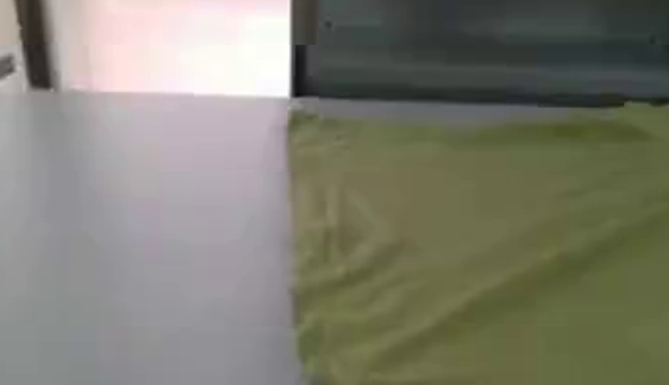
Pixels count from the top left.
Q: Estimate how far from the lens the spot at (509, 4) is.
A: 1542 mm
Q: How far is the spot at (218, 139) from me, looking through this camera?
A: 528 mm
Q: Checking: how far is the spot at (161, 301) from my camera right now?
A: 293 mm
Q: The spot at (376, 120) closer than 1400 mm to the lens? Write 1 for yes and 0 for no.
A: 1
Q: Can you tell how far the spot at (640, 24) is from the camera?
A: 1571 mm
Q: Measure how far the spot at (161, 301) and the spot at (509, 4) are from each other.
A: 1426 mm
